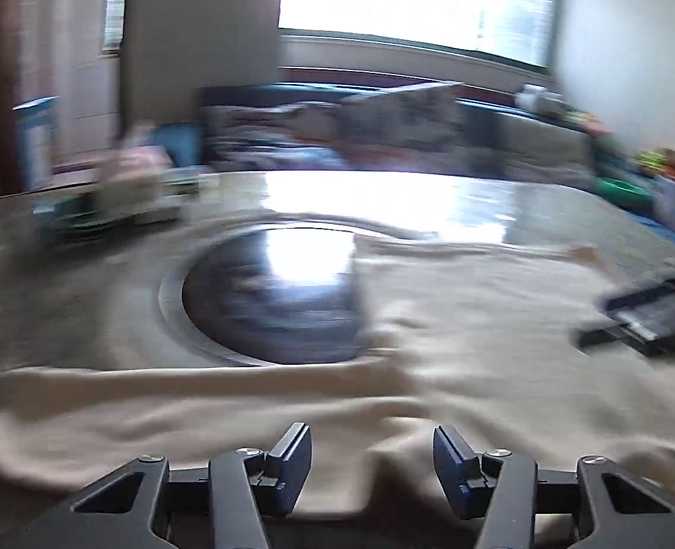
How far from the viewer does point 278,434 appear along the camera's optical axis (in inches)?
8.14

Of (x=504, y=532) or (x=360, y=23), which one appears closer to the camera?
(x=504, y=532)

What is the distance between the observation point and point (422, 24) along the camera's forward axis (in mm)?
2738

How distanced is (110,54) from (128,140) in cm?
383.3

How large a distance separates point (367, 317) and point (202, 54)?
6.819 ft

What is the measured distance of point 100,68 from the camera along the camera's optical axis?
132.78 inches

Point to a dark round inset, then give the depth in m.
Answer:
(276,302), 0.334 m

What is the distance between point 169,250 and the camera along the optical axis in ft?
1.322

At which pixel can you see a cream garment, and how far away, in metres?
(489, 349), 0.283 metres

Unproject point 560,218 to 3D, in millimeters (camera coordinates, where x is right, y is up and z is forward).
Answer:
(323, 89, 585)

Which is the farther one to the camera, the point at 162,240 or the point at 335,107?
the point at 335,107

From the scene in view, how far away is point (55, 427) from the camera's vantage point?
0.196 meters

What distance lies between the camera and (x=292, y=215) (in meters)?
0.492

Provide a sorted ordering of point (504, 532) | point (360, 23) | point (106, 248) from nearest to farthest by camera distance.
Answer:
1. point (504, 532)
2. point (106, 248)
3. point (360, 23)

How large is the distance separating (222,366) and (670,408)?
11.91 inches

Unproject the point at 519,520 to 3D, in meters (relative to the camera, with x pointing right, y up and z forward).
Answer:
(0.033, -0.044, 0.066)

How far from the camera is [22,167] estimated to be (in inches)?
79.41

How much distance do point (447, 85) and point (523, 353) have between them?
82.51 inches

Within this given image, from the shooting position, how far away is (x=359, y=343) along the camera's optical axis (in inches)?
11.31
